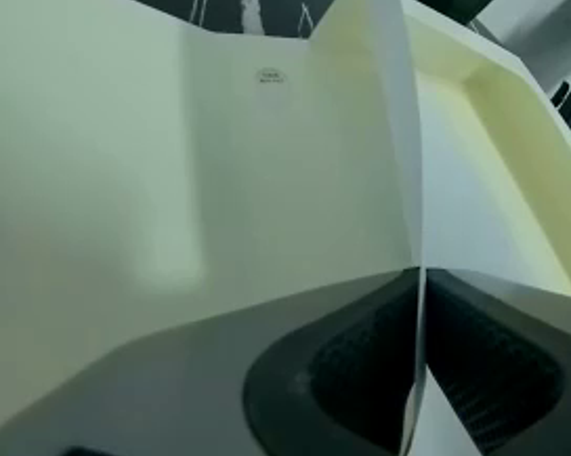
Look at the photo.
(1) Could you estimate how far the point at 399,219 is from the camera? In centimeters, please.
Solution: Roughly 16.5 cm.
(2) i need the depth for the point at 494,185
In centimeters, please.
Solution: The point at 494,185 sits about 21.7 cm away.
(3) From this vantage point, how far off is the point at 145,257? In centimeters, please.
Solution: It's about 11.8 cm away.
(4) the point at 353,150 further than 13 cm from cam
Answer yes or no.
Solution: Yes
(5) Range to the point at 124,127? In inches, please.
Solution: Looks like 5.1 in.
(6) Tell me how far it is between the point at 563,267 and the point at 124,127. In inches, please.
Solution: Close to 12.5 in.
